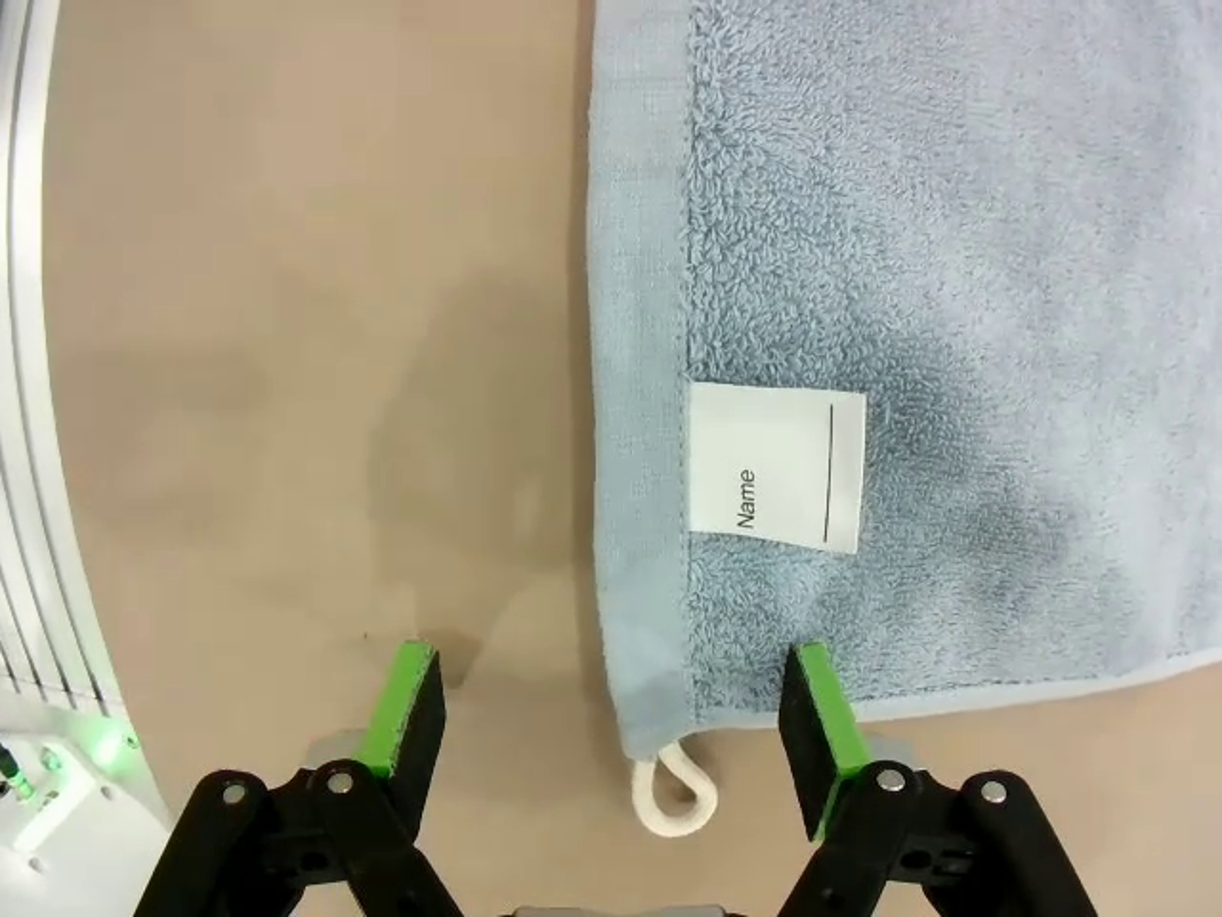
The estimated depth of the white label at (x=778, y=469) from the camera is 5.3 in.
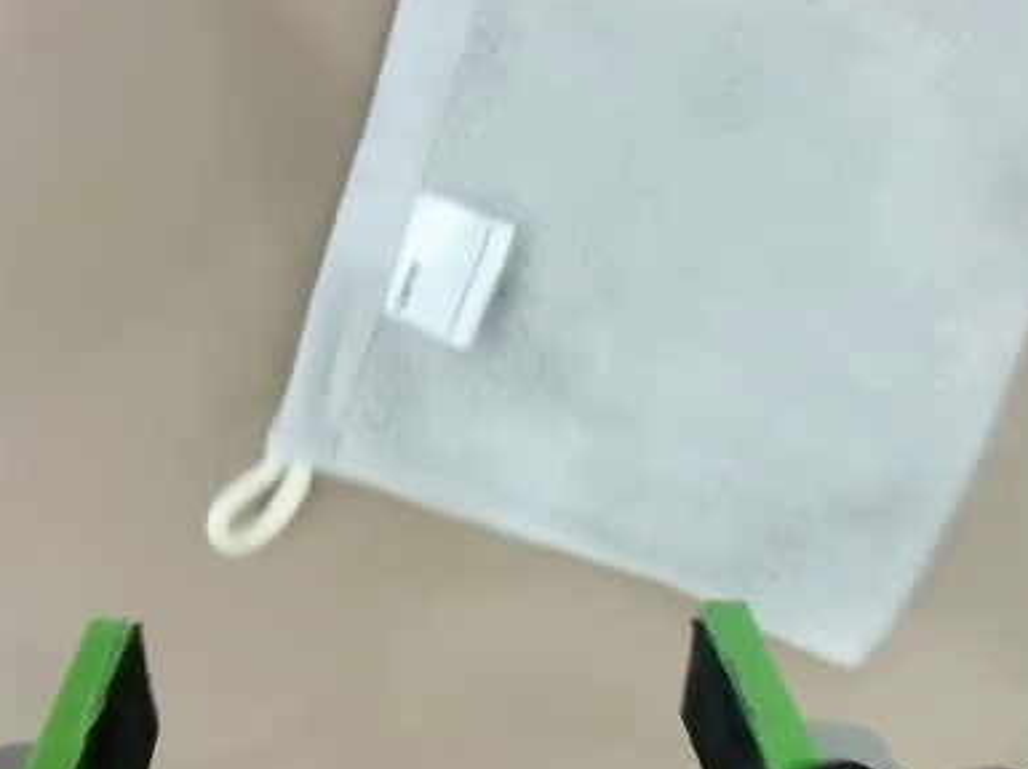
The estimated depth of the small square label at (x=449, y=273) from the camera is 9.3 in.
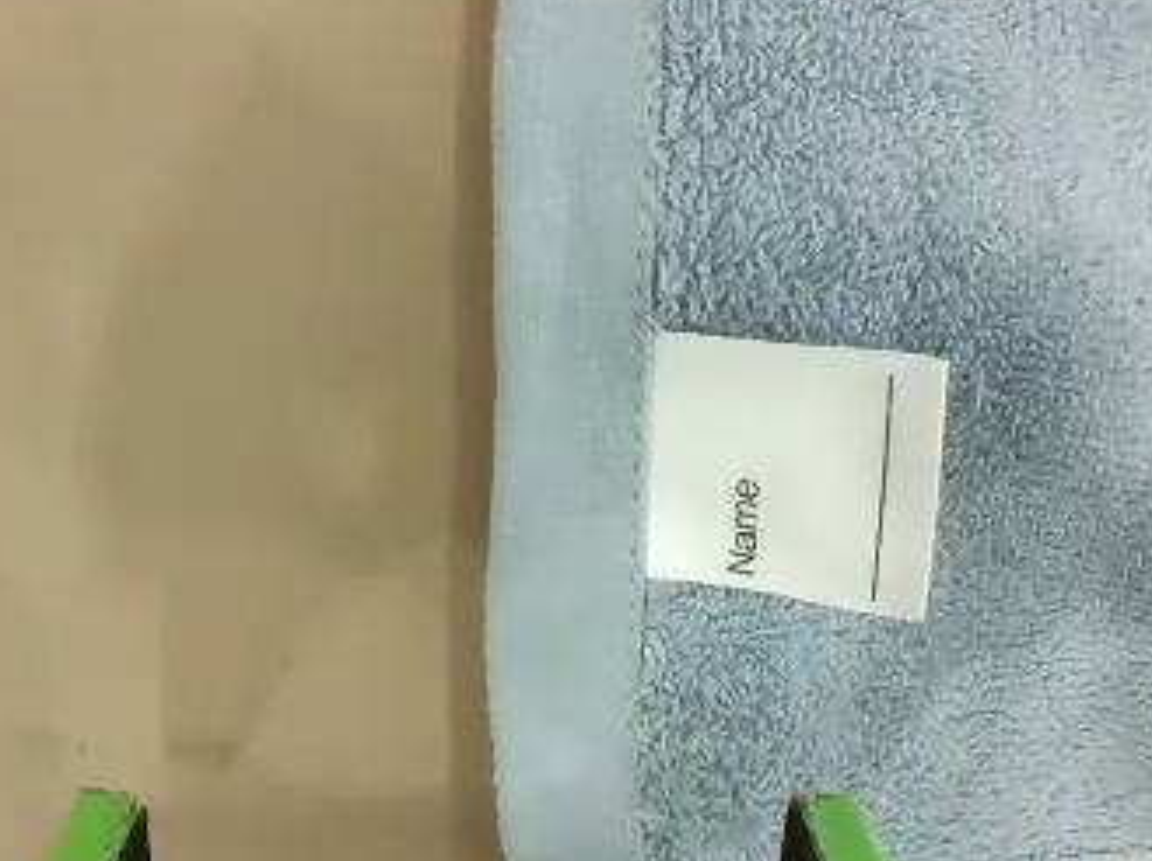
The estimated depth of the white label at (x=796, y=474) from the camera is 5.7 in.
